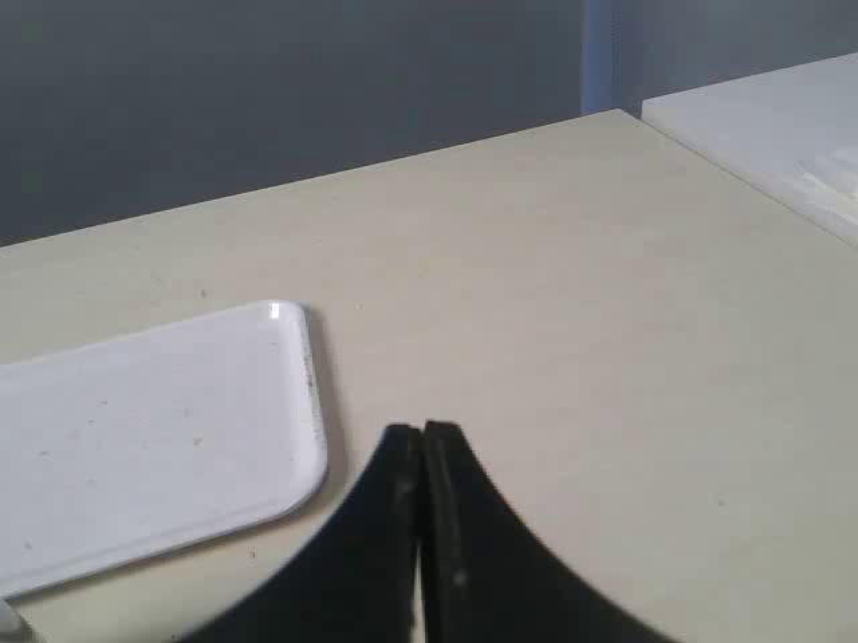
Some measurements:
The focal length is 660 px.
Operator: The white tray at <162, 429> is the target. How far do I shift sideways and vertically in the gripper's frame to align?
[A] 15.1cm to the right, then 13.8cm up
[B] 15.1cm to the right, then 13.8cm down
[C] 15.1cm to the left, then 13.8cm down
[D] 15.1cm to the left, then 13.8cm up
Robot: C
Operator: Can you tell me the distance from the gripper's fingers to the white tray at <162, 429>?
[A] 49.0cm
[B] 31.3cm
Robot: B
